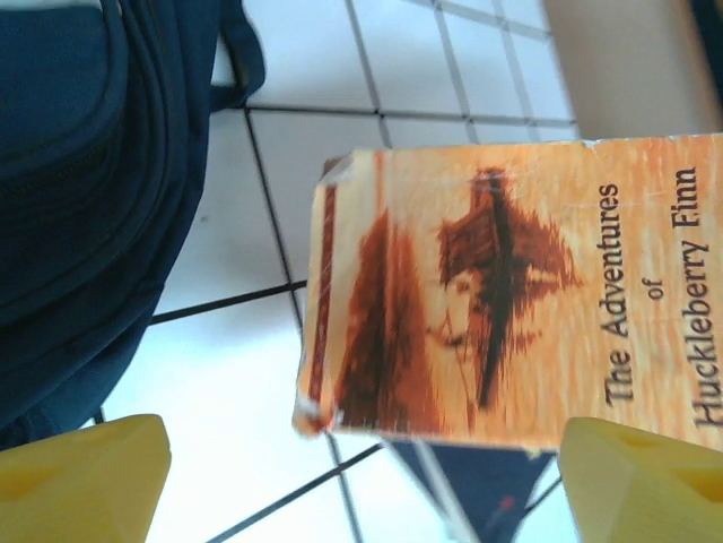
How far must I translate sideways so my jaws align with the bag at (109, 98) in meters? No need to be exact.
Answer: left: 0.08 m
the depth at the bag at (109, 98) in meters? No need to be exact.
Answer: 0.13 m
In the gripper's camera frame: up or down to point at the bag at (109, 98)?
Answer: up
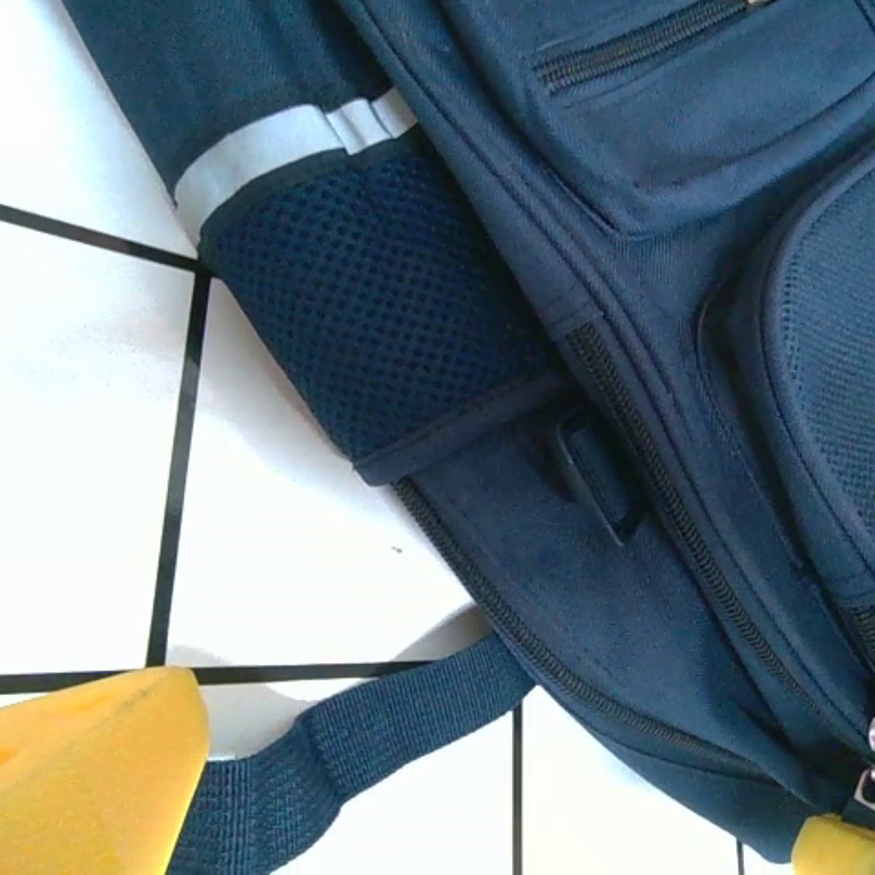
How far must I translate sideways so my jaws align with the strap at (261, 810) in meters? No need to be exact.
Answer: left: 0.07 m
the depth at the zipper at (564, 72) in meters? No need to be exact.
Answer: 0.17 m
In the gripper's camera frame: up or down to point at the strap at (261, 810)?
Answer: down
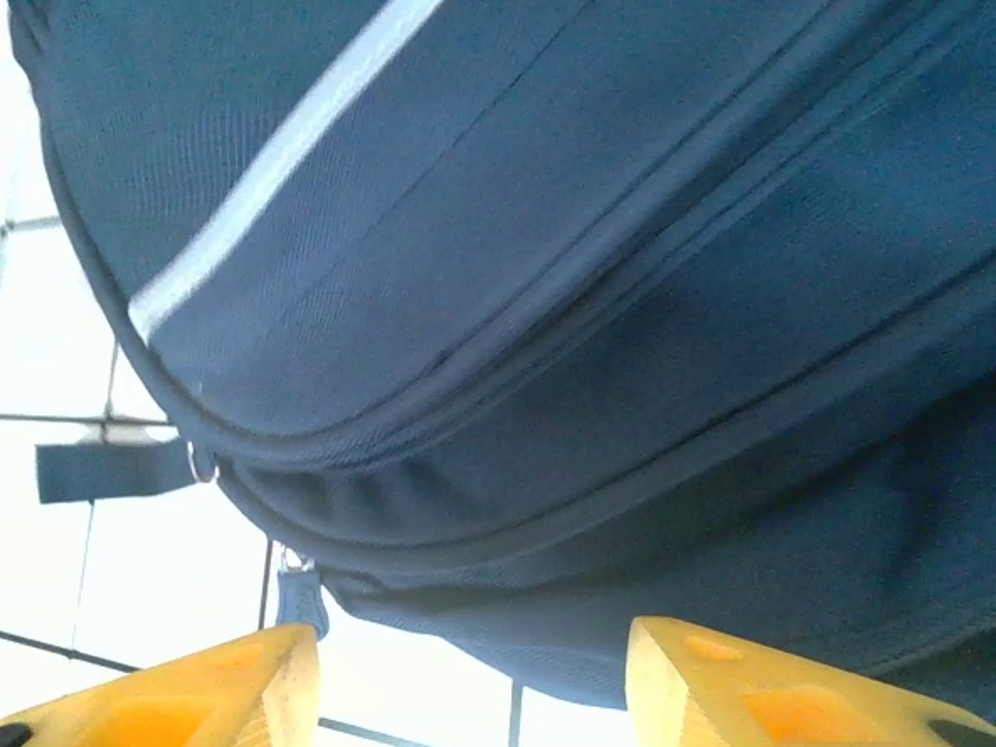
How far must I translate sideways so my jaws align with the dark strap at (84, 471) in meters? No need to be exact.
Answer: left: 0.16 m
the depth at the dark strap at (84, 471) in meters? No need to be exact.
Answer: 0.28 m
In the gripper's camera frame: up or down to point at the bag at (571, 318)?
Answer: up
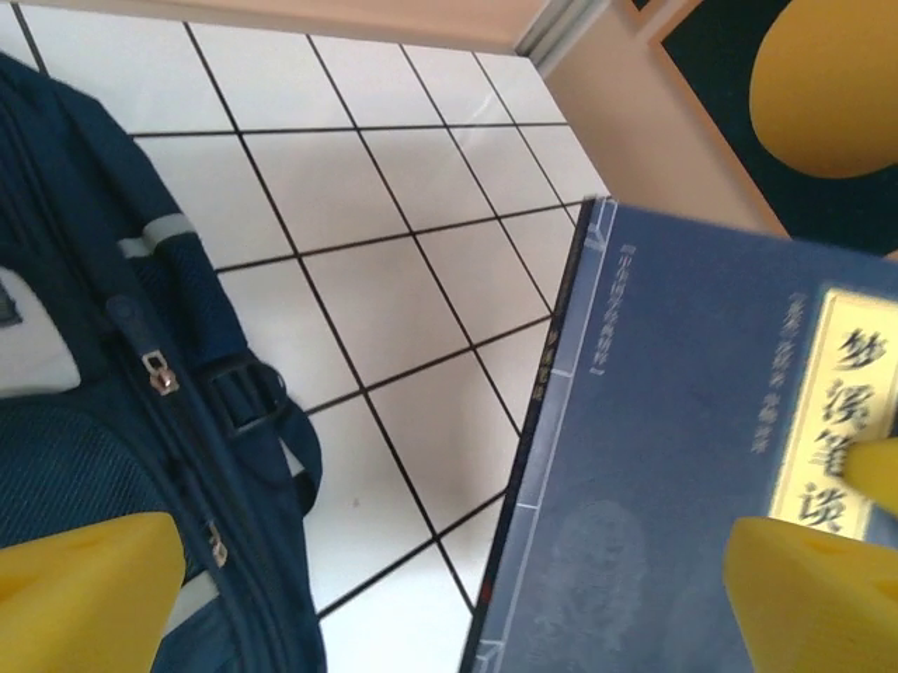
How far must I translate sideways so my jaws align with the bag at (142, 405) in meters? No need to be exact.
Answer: left: 0.12 m
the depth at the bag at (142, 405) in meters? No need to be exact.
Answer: 0.22 m
